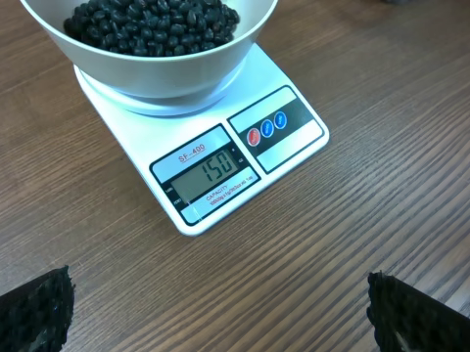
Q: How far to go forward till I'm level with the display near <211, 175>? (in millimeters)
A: 146 mm
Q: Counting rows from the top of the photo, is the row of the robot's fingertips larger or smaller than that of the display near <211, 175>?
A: larger
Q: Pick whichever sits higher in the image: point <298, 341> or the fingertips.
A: the fingertips
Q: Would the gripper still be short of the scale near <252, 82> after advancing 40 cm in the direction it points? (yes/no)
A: no
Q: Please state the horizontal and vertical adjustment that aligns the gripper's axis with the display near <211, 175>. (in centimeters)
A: left 1.3 cm, down 3.3 cm
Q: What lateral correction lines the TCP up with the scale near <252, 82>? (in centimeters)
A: right 2.1 cm
